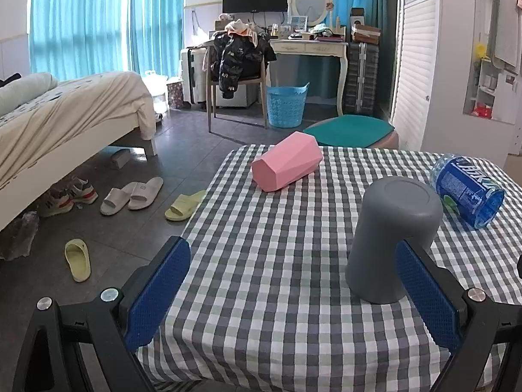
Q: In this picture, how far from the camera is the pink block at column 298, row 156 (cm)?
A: roughly 37.6 centimetres
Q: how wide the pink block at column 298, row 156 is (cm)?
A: roughly 5.8 centimetres
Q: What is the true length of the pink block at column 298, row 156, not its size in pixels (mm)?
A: roughly 107 millimetres
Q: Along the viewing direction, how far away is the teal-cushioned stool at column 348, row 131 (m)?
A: roughly 0.738 metres
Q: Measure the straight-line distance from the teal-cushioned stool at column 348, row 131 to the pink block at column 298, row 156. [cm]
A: roughly 40.3 centimetres
